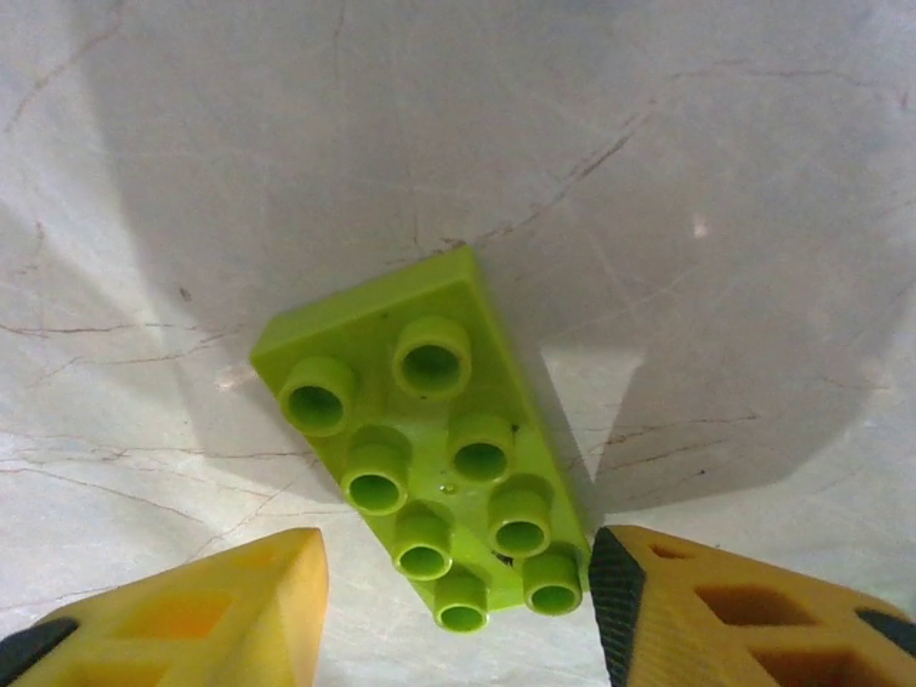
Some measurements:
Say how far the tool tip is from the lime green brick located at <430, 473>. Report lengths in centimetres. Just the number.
1.9

